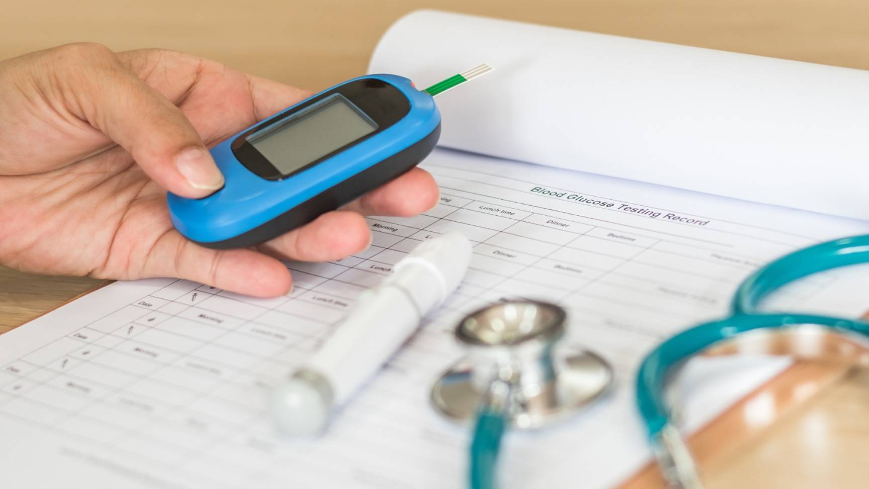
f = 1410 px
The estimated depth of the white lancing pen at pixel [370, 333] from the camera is 395 mm.
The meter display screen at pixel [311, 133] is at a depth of 469 mm.
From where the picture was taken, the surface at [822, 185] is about 468 mm away.
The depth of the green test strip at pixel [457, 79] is 506 mm.
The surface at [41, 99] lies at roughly 485 mm from the camera.
